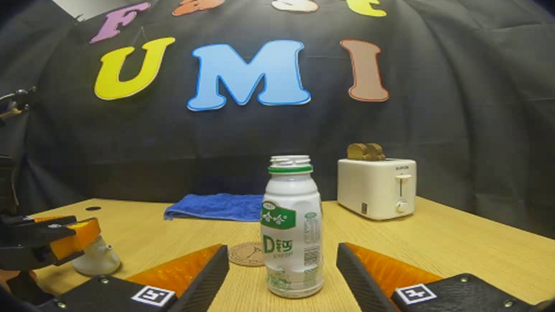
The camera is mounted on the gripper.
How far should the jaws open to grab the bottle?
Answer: 53 millimetres
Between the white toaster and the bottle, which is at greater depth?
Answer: the white toaster
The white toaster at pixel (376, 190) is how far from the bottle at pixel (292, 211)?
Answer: 294 millimetres
